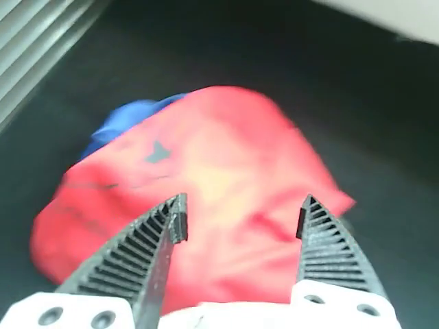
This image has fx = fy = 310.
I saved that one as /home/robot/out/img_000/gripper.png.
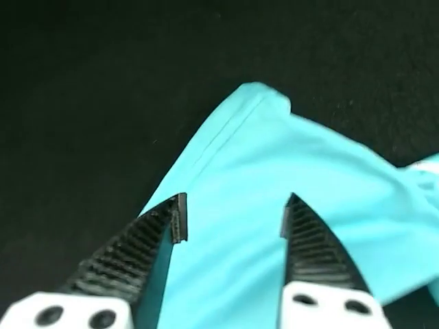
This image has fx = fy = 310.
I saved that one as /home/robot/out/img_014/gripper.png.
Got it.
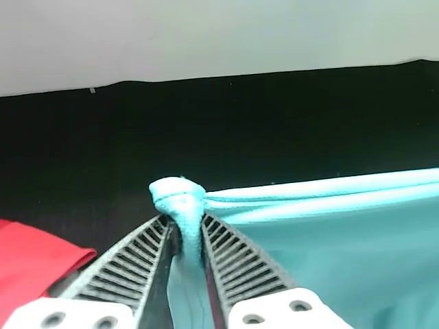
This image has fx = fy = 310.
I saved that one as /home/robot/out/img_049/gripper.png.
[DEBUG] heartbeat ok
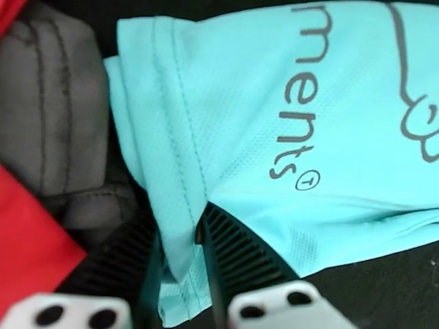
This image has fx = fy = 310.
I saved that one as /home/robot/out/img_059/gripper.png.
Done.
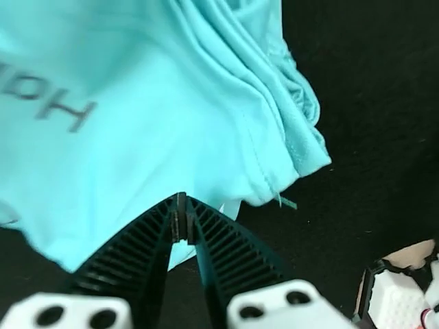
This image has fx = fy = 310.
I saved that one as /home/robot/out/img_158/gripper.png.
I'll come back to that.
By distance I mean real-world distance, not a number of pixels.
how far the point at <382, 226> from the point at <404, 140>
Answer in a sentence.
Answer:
The point at <382, 226> and the point at <404, 140> sit about 5.5 cm from each other.
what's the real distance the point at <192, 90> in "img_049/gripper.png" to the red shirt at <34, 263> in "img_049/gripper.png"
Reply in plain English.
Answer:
Straight-line distance, the point at <192, 90> in "img_049/gripper.png" to the red shirt at <34, 263> in "img_049/gripper.png": 28.4 cm.
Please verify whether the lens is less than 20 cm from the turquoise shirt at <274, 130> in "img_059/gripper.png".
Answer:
yep
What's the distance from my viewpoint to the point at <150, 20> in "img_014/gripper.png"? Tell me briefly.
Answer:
The point at <150, 20> in "img_014/gripper.png" sits 18.2 cm from the camera.
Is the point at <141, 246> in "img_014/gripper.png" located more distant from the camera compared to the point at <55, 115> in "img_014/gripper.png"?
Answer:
nope
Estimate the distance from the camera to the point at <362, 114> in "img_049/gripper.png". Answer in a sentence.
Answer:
The photo places the point at <362, 114> in "img_049/gripper.png" at a depth of 40.4 cm.
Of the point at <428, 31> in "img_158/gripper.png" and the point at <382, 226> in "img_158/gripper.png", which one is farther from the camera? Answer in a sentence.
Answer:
In terms of distance to the camera, between the point at <382, 226> in "img_158/gripper.png" and the point at <428, 31> in "img_158/gripper.png" the larger belongs to the point at <382, 226> in "img_158/gripper.png".
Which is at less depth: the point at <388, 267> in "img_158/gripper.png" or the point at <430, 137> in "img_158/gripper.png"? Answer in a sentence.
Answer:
Looking at the point at <388, 267> in "img_158/gripper.png" and the point at <430, 137> in "img_158/gripper.png", what sits nearer the lens is the point at <430, 137> in "img_158/gripper.png".
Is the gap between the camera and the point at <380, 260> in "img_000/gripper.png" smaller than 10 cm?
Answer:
nope
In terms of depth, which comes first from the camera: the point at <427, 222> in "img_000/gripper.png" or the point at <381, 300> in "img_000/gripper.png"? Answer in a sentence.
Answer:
Of the point at <427, 222> in "img_000/gripper.png" and the point at <381, 300> in "img_000/gripper.png", the one in front from the camera's view is the point at <381, 300> in "img_000/gripper.png".
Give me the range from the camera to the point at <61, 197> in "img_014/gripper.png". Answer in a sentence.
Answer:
In camera coordinates, the point at <61, 197> in "img_014/gripper.png" has a depth of 19.4 cm.
